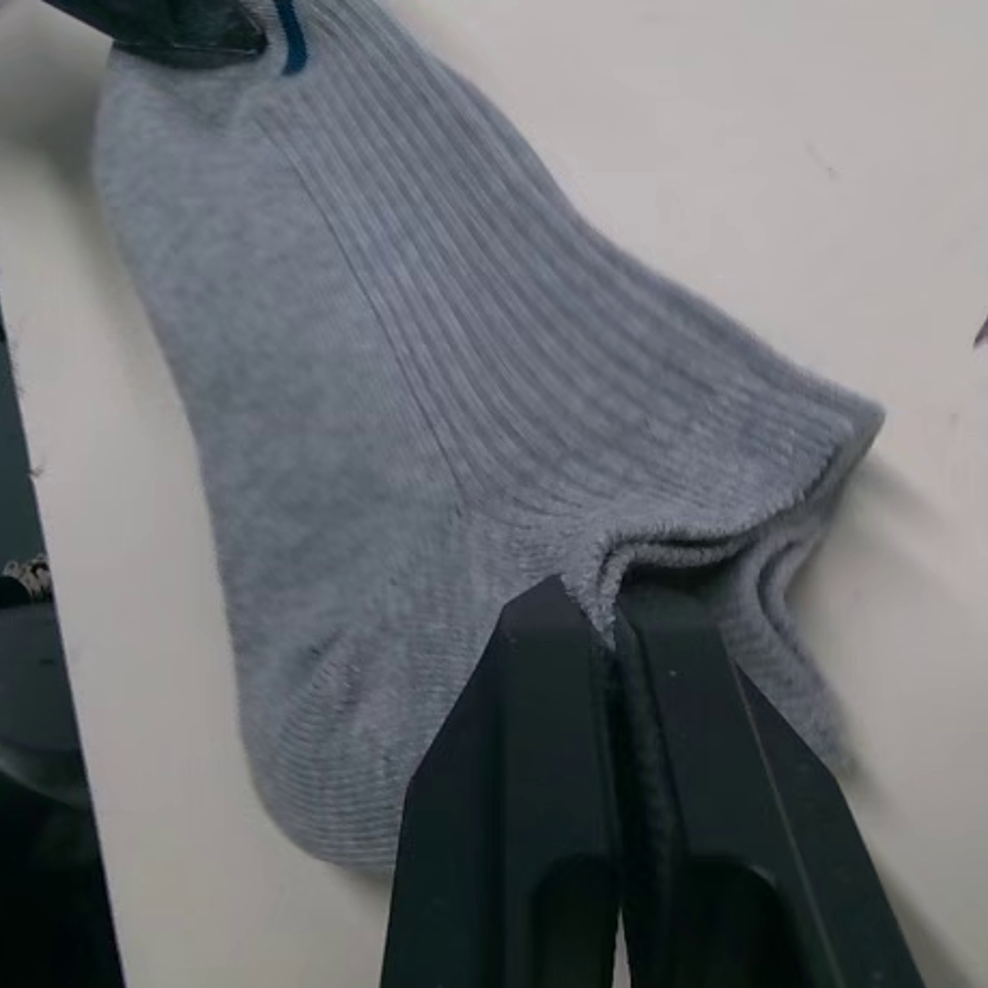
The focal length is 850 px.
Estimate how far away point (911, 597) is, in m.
0.11
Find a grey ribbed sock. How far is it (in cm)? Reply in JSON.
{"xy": [455, 403], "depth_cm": 13.5}
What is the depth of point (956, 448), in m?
0.12
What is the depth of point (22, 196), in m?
0.22
